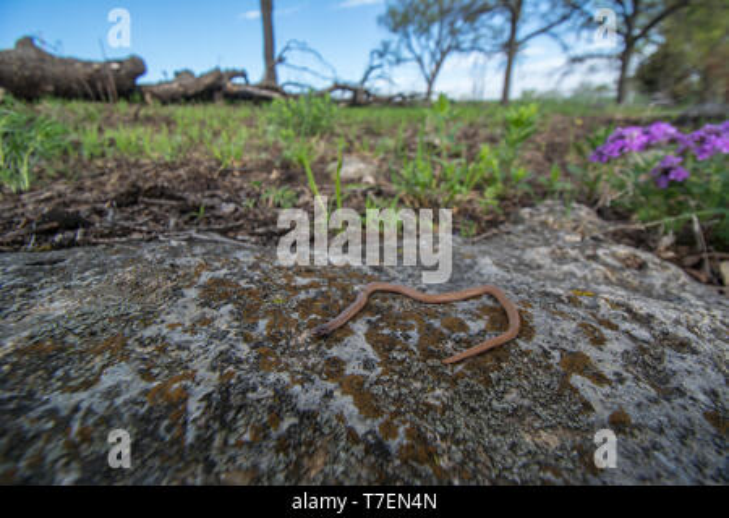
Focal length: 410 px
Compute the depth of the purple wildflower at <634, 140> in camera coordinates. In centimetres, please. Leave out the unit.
44.9
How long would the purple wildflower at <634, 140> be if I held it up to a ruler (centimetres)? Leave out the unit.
10.0
